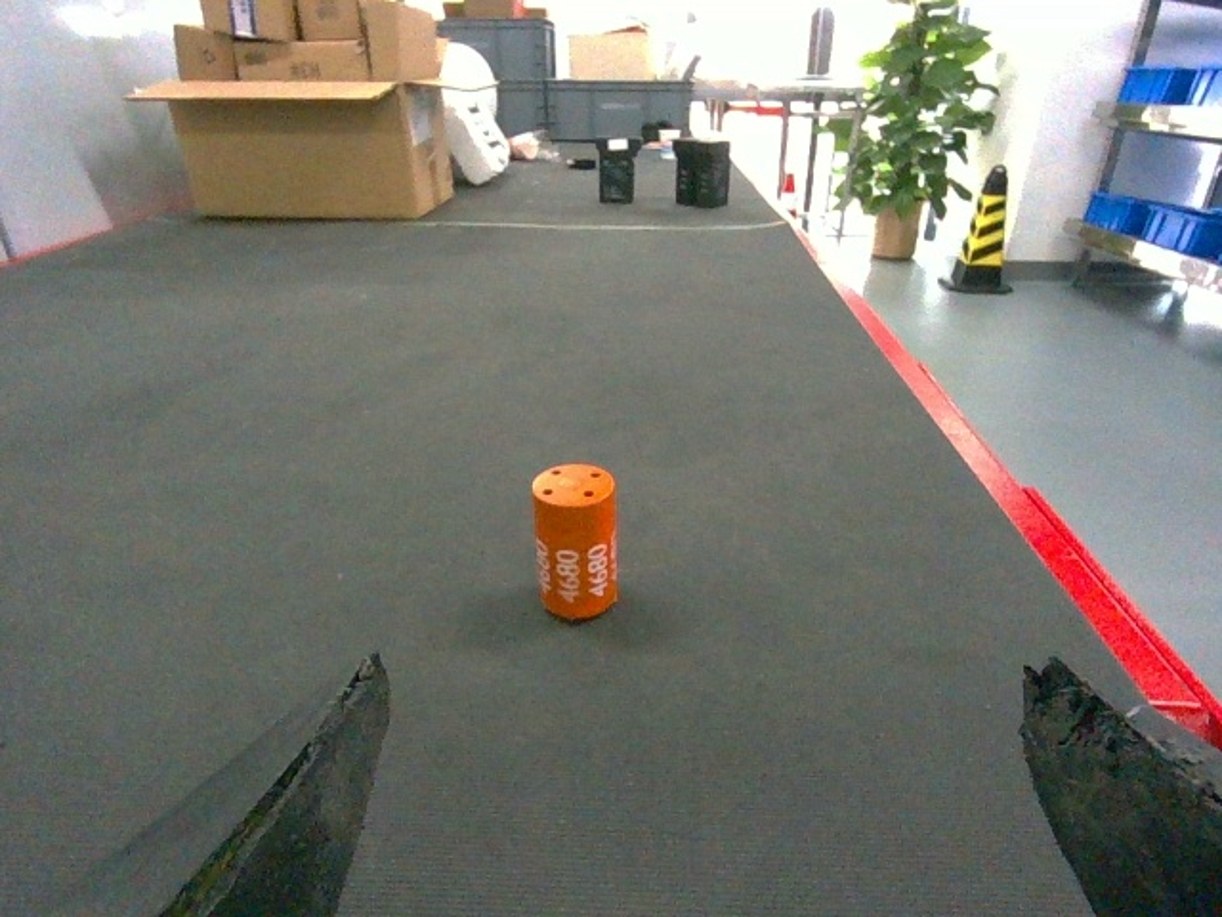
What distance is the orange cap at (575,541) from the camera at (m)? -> 0.403 meters
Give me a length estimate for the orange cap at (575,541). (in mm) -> 88 millimeters
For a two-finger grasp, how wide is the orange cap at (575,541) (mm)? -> 43 millimeters
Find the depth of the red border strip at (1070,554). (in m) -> 0.480 meters
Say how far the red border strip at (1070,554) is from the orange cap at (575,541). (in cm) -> 31.8 centimeters
